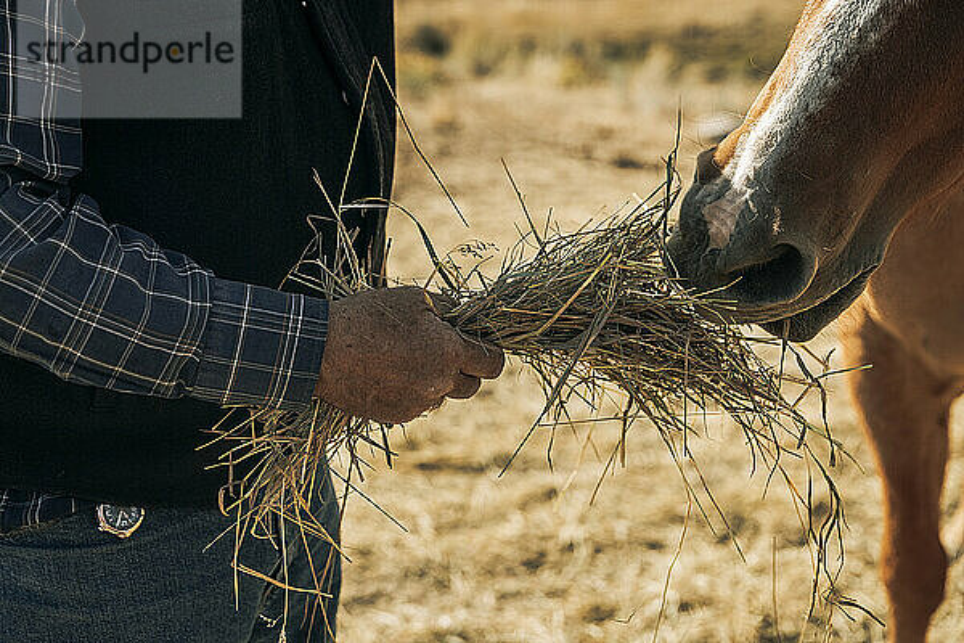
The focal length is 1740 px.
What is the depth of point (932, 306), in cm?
154.2
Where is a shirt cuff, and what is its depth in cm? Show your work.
Location: (261, 348)
Edge pixels: (188, 389), (326, 312)
Span in pixels = √((326 − 188)² + (389 − 312)²) = 158 px
Physical span ≈ 9.1 cm
Distance from the camera = focal length × physical span / span in pixels = 1740 × 9.1 / 158 = 100.2 cm
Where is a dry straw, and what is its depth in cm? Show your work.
Location: (575, 356)
Edge pixels: (219, 428), (812, 356)
Span in pixels = √((812 − 219)² + (428 − 356)²) = 597 px
Physical span ≈ 38.4 cm
Distance from the camera = focal length × physical span / span in pixels = 1740 × 38.4 / 597 = 111.9 cm
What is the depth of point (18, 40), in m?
0.94
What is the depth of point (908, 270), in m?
1.52
